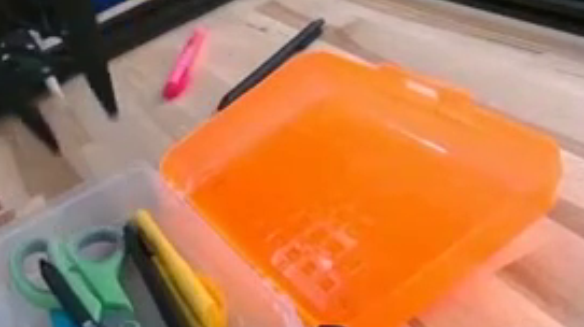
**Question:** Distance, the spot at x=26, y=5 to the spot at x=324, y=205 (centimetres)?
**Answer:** Somewhere around 20.2 cm.

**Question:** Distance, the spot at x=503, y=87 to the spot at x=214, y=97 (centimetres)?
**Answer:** Somewhere around 22.4 cm.

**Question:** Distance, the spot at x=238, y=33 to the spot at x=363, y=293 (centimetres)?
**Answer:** Somewhere around 40.8 cm.

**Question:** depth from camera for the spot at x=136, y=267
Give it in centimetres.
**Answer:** 38.9 cm or so.

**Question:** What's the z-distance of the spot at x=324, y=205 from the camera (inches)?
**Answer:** Somewhere near 15.9 in.

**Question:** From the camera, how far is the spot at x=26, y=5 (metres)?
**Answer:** Estimated at 0.267 m.

